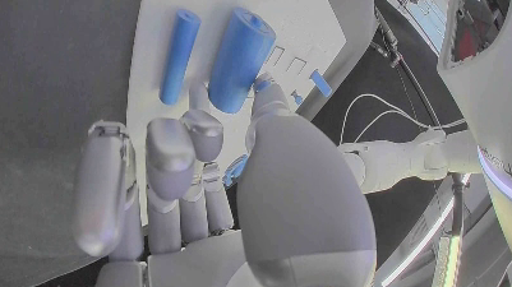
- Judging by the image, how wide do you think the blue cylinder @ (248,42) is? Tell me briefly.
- 1.2 in
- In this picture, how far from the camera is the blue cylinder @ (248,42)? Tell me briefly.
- 4.1 in, roughly.
